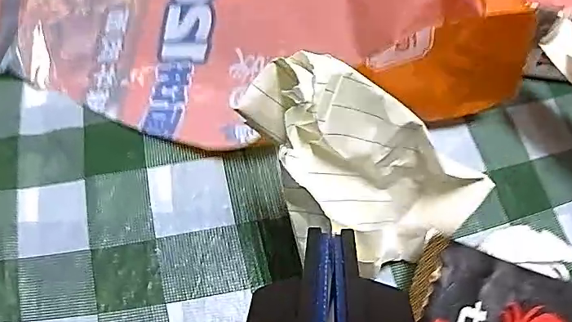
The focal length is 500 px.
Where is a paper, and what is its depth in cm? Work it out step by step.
Location: (361, 162)
Edges: (293, 226), (400, 103)
Apparent span = √((400 - 293)² + (226 - 103)²) = 163 px
Physical span ≈ 5.2 cm
Distance from the camera = focal length × physical span / apparent span = 500 × 5.2 / 163 = 16.0 cm
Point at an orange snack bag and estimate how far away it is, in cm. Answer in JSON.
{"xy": [152, 25], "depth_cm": 22.9}
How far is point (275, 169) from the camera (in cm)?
20.8
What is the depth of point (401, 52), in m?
0.191
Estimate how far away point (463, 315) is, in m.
0.170
